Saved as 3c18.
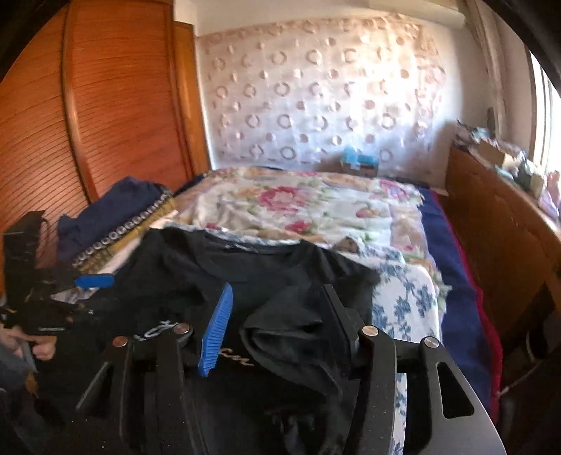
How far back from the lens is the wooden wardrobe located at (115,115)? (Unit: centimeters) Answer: 69.5
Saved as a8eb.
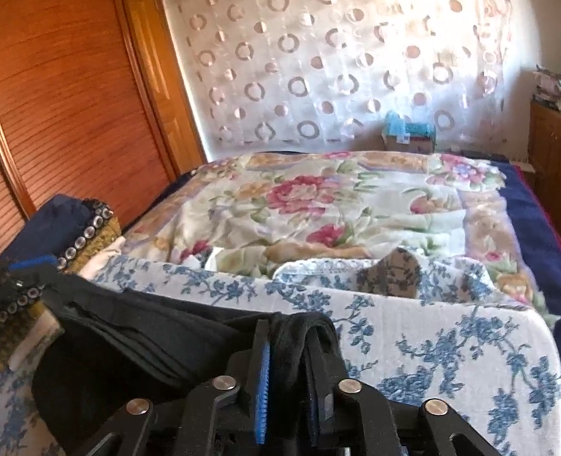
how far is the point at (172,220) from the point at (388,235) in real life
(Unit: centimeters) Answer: 71.7
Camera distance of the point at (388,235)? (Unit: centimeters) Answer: 67.4
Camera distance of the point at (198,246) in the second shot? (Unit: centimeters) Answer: 82.1
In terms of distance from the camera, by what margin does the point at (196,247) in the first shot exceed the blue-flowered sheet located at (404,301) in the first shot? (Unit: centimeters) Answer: 10.8
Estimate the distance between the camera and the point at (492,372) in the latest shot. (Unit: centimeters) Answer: 12.6
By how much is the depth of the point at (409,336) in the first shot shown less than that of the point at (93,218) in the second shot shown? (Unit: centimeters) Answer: 12.9
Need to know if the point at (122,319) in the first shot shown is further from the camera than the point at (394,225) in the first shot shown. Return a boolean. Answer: false
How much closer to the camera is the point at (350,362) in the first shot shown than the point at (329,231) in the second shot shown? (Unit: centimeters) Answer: 69.0
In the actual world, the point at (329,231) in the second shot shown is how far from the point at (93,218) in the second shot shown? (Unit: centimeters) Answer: 57.4
